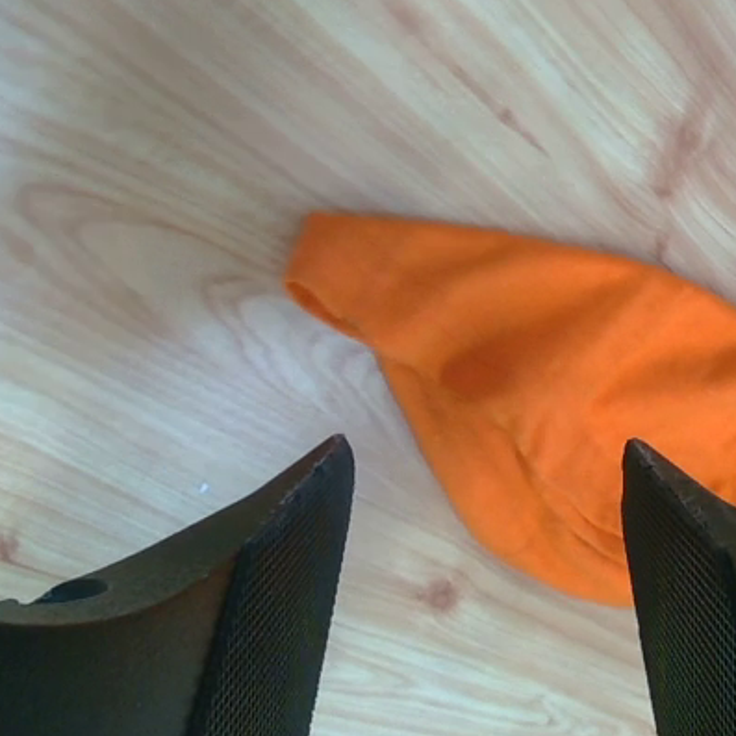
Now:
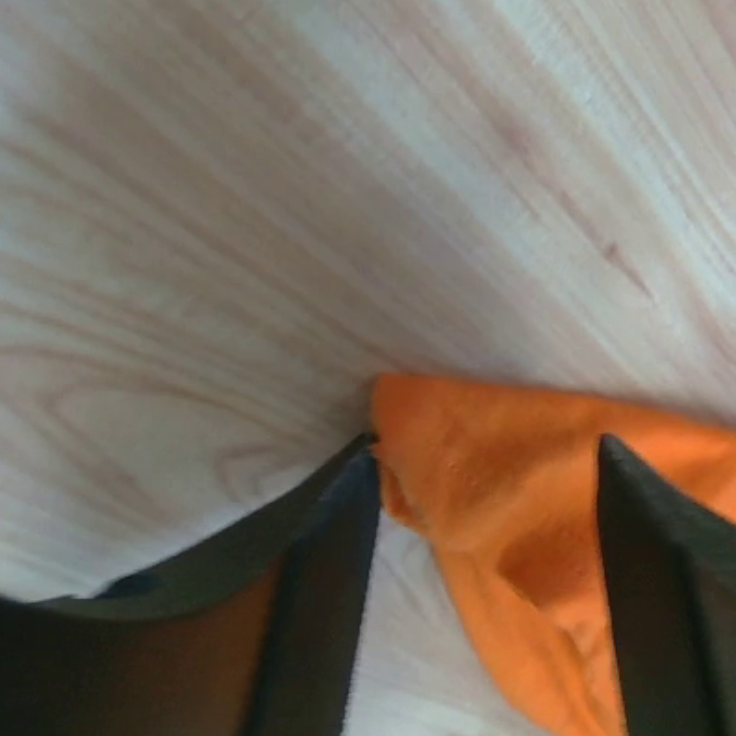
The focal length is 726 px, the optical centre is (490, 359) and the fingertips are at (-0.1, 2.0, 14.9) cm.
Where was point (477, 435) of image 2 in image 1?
[403, 262]
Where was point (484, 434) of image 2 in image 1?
[409, 262]
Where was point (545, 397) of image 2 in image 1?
[458, 234]
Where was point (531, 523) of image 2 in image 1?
[464, 340]
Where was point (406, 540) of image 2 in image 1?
[351, 348]
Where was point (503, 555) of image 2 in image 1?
[443, 369]
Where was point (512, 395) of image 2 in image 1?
[428, 231]
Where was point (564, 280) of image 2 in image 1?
[469, 140]
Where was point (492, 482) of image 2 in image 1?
[422, 302]
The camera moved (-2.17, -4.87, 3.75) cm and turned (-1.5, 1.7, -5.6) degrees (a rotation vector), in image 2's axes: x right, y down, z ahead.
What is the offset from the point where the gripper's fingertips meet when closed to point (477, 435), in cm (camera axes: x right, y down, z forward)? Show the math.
In image 1: (403, 262)
Lens distortion: small
Without the rotation = (403, 262) rotated by (1.5, -1.7, 5.6) degrees = (392, 233)
Shift in y = 233 − 435 = -202 px
Pixels from centre = 233 − 359 = -126 px
Depth = (focal length × move down − pixels from centre × move ahead) ÷ shift = (726 × (-4.87) − (-126) × 3.75) ÷ (-202) = (-3535.62 − (-472.5)) ÷ (-202) = -3063.12 ÷ (-202) = 15.2 cm
Right of the camera = (x − centre x) × depth ÷ focal length = (477 − 490) × 15.2 ÷ 726 = -0.3 cm
Down from the camera = (y − centre y) × depth ÷ focal length = (435 − 359) × 15.2 ÷ 726 = 1.6 cm
Offset = (right, down, depth) − fingertips = (-0.3, 1.6, 15.2) − (-0.1, 2.0, 14.9) = (-0.2, -0.4, 0.3) cm
Between the fingers? maybe
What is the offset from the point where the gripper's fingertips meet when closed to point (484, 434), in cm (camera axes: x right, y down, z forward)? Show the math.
In image 1: (409, 262)
Lens distortion: small
Without the rotation = (409, 262) rotated by (1.5, -1.7, 5.6) degrees = (398, 234)
Shift in y = 234 − 434 = -200 px
Pixels from centre = 234 − 359 = -125 px
Depth = (focal length × move down − pixels from centre × move ahead) ÷ shift = (726 × (-4.87) − (-125) × 3.75) ÷ (-200) = (-3535.62 − (-468.75)) ÷ (-200) = -3066.87 ÷ (-200) = 15.3 cm
Right of the camera = (x − centre x) × depth ÷ focal length = (484 − 490) × 15.3 ÷ 726 = -0.1 cm
Down from the camera = (y − centre y) × depth ÷ focal length = (434 − 359) × 15.3 ÷ 726 = 1.6 cm
Offset = (right, down, depth) − fingertips = (-0.1, 1.6, 15.3) − (-0.1, 2.0, 14.9) = (0.0, -0.4, 0.4) cm
Between the fingers? maybe
